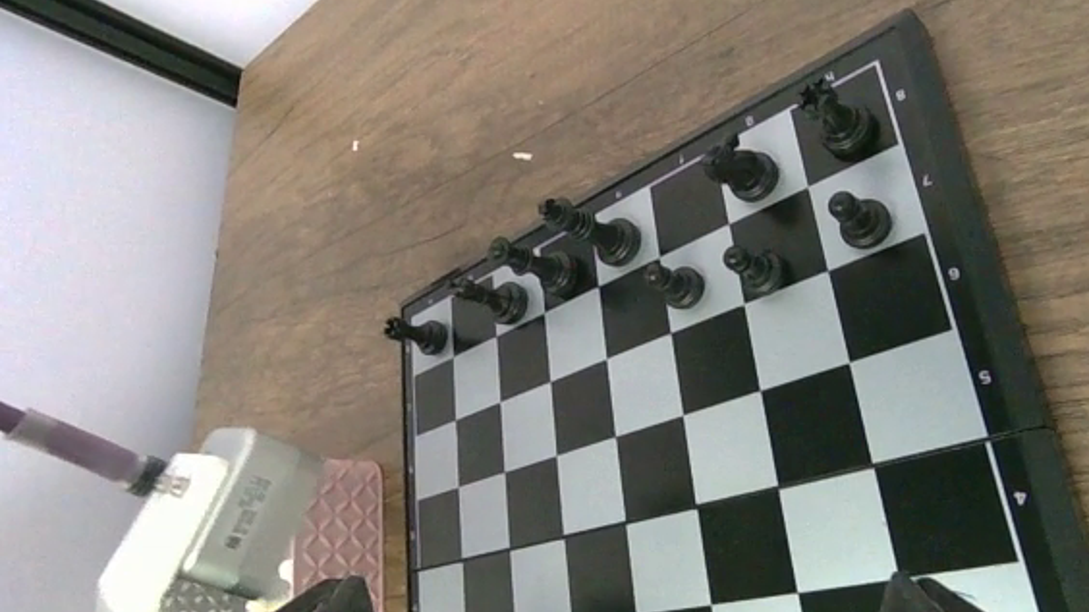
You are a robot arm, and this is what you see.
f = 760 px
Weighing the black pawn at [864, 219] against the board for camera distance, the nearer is the black pawn.
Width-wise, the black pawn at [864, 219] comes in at 1.4 cm.
